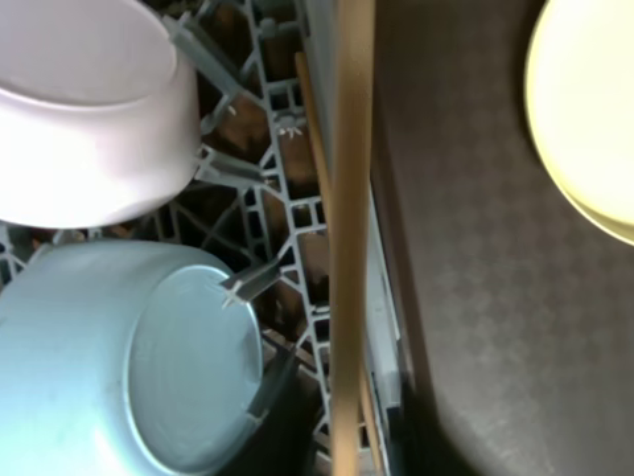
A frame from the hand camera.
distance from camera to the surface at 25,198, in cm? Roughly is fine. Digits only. 17
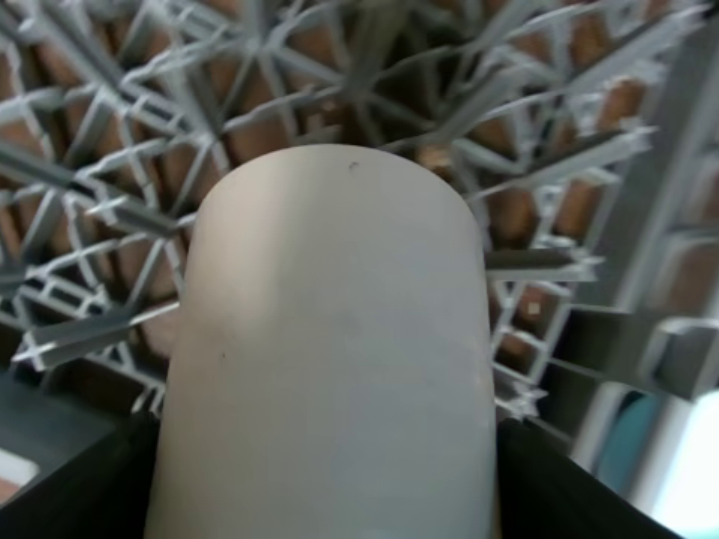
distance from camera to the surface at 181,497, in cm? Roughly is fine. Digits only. 7
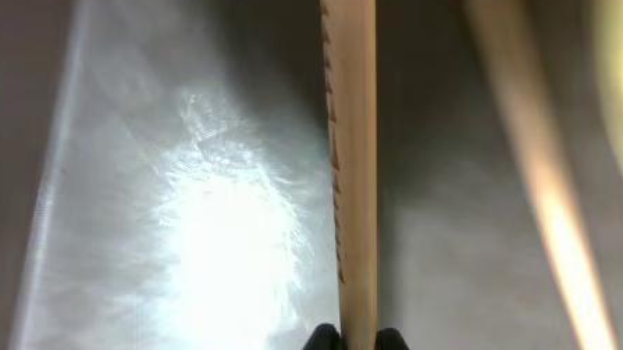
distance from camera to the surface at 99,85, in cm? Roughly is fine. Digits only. 10
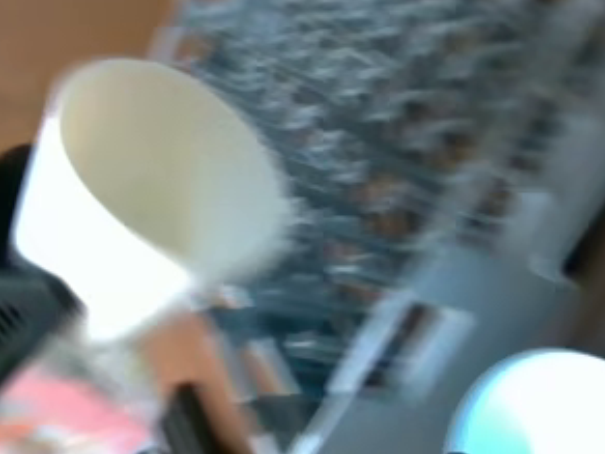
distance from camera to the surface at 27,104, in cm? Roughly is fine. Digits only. 84
